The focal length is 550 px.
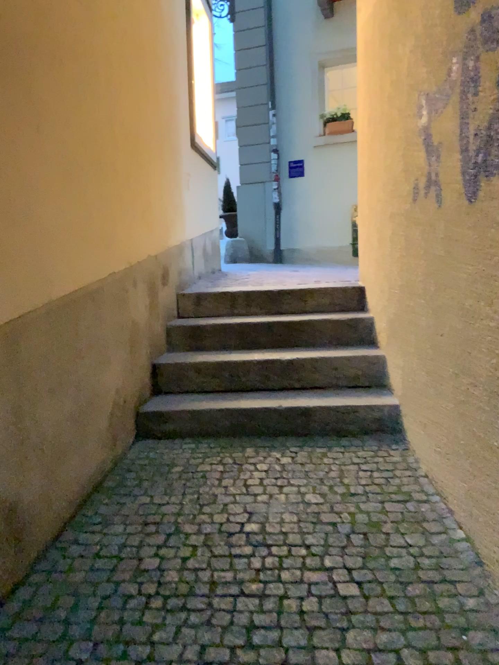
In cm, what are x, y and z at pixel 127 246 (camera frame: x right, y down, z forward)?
(-58, -38, 265)

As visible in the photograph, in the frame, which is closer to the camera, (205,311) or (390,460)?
(390,460)

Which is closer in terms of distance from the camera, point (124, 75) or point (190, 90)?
point (124, 75)

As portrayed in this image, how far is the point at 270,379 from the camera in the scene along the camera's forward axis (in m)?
3.06

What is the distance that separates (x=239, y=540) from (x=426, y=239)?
1.32m

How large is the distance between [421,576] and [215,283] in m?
2.76

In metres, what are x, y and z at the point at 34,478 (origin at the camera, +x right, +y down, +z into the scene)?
(-0.65, 0.46, 1.67)

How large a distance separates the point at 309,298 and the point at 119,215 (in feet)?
5.06

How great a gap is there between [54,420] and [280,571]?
861 mm

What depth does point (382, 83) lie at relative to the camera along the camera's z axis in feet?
8.96

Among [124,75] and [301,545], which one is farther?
[124,75]

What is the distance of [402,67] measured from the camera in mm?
2537

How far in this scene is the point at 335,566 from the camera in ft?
5.42

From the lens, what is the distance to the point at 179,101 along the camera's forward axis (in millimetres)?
3729

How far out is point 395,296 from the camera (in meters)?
2.81

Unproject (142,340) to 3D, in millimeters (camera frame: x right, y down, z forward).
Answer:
(-548, 79, 2877)

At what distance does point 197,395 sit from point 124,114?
1443 mm

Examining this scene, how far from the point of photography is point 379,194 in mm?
3020

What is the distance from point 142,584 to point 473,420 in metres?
1.10

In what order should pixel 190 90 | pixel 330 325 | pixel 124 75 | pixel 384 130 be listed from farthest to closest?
pixel 190 90
pixel 330 325
pixel 384 130
pixel 124 75

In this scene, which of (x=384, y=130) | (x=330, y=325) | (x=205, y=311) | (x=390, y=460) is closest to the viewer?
(x=390, y=460)

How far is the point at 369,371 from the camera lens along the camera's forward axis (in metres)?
3.00

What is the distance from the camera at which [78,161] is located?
2049 millimetres
